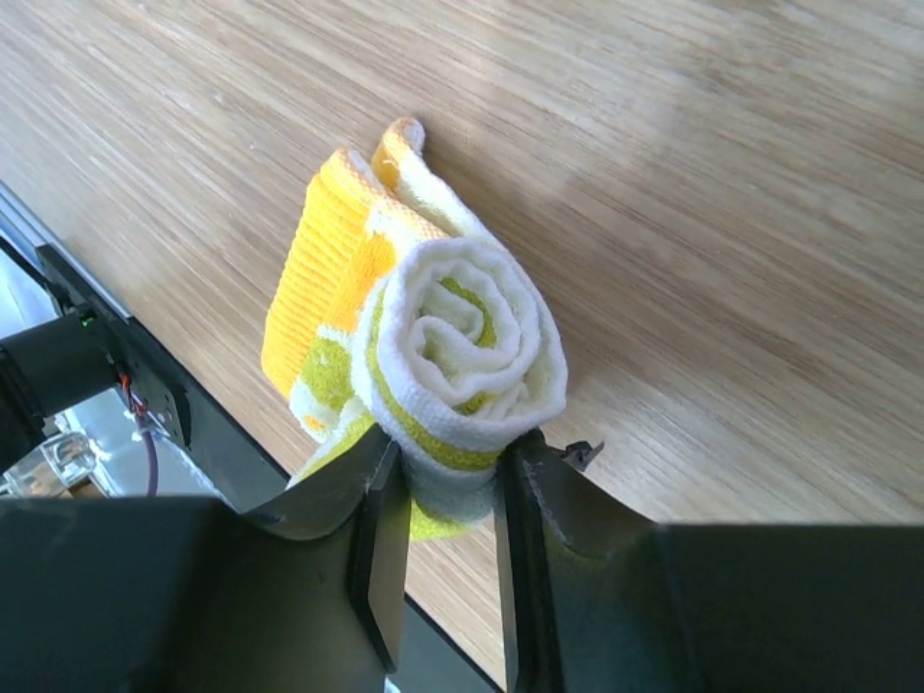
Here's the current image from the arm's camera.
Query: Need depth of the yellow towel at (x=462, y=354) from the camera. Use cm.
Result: 11.3 cm
